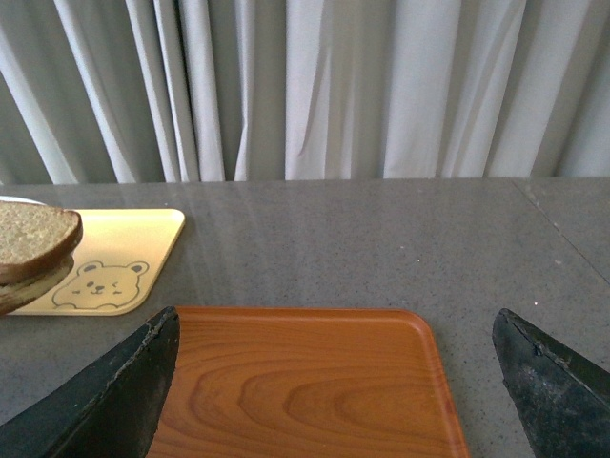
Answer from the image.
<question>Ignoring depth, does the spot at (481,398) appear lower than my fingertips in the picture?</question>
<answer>yes</answer>
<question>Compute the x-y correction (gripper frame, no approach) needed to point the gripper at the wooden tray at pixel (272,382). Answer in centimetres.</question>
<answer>4.0 centimetres to the left, 23.1 centimetres down</answer>
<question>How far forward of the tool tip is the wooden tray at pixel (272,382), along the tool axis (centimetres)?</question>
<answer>around 16.4 centimetres</answer>
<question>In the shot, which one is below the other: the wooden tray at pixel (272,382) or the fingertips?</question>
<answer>the wooden tray at pixel (272,382)</answer>
